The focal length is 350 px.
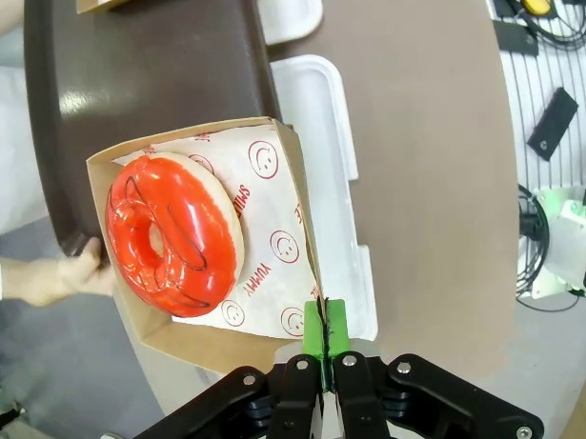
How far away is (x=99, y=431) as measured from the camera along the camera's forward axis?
87.29 inches

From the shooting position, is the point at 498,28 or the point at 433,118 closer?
the point at 433,118

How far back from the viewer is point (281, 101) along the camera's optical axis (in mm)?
473

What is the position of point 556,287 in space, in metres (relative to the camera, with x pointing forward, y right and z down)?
(0.591, 0.580, 0.147)

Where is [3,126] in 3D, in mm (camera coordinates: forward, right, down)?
(442, -516, -168)

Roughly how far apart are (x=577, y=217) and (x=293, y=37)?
605mm

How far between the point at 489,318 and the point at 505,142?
11.67 inches

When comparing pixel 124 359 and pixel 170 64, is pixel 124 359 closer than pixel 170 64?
No

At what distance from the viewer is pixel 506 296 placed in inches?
19.61

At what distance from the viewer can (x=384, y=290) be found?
53.0cm

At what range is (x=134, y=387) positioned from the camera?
1.933m

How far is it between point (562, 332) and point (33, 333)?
11.434 feet

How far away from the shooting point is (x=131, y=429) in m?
2.101

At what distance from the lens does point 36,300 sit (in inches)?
16.38

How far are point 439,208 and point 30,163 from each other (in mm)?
724

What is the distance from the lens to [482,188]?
46.4 cm

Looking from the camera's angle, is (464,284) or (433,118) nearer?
(433,118)

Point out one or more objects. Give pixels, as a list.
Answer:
- red glazed donut (171, 233)
